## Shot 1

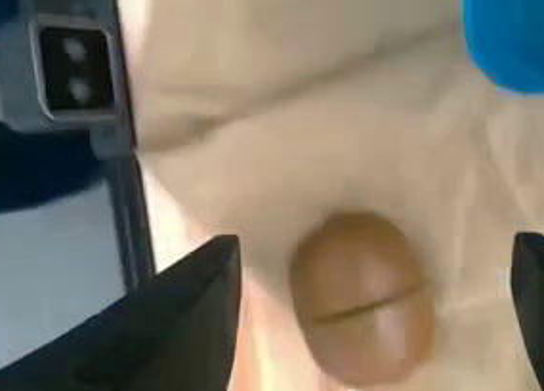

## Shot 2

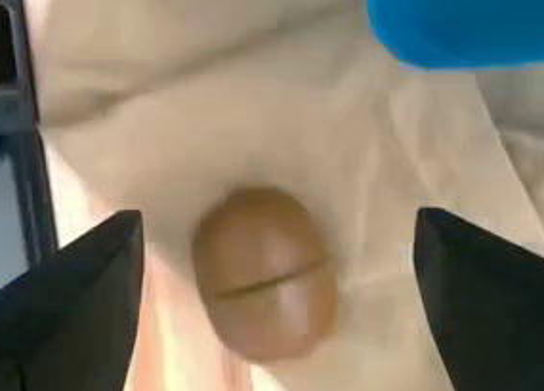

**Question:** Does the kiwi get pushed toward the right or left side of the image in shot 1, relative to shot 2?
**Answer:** right

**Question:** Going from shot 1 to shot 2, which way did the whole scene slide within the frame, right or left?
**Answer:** left

